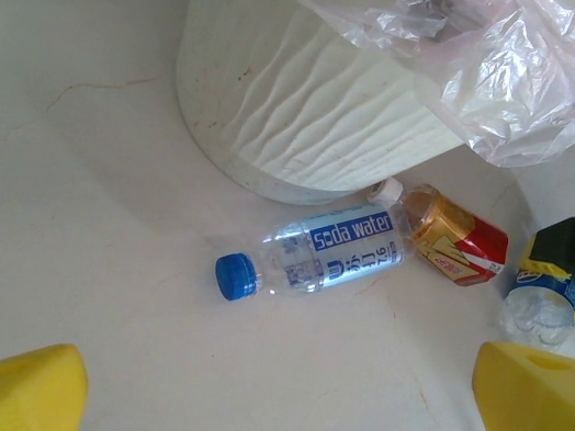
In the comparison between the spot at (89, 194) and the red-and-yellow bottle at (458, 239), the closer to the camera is the spot at (89, 194).
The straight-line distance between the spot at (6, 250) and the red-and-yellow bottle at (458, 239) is 34.8 centimetres.
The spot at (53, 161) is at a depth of 30.1 centimetres.
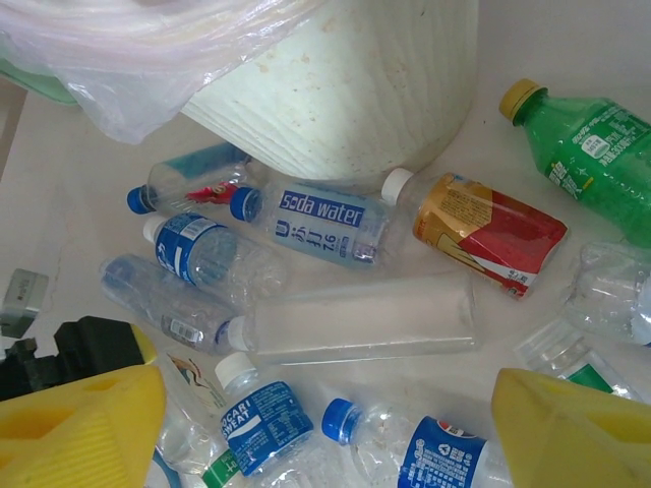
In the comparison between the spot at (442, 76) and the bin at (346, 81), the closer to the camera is the bin at (346, 81).
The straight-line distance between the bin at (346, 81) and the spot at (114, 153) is 43.6 centimetres.
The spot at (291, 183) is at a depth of 33.9 centimetres.
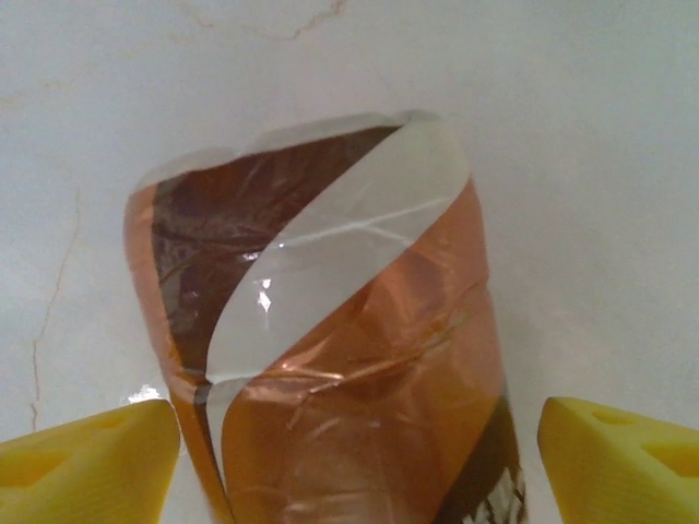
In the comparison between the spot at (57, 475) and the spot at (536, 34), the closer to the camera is the spot at (57, 475).
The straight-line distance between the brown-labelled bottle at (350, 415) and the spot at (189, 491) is 8.8 centimetres.
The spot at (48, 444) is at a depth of 7.2 centimetres.
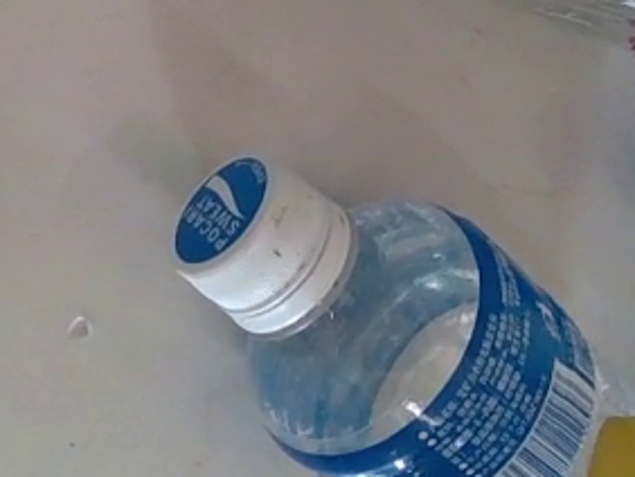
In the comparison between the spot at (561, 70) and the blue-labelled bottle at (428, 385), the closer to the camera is the blue-labelled bottle at (428, 385).
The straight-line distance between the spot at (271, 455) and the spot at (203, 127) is 8.7 centimetres.
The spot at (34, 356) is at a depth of 19.0 centimetres.
